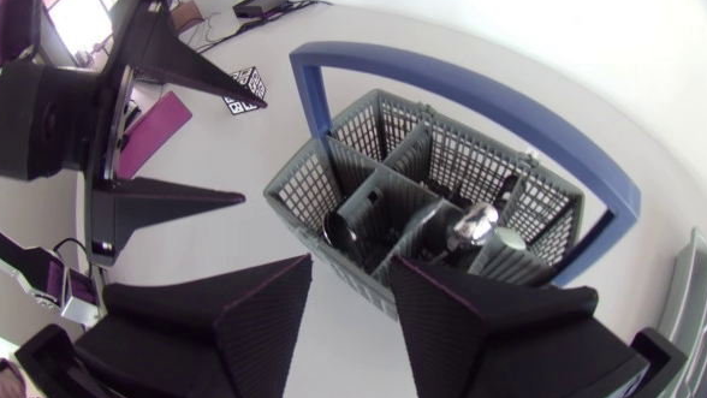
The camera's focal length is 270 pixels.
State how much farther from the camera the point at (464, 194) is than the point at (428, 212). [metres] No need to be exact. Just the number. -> 0.08
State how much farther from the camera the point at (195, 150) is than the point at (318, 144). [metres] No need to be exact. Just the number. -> 0.21
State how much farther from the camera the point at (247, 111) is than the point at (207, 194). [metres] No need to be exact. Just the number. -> 0.32
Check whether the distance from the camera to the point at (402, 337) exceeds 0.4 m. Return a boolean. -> False
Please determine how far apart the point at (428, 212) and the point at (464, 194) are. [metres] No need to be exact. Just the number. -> 0.10
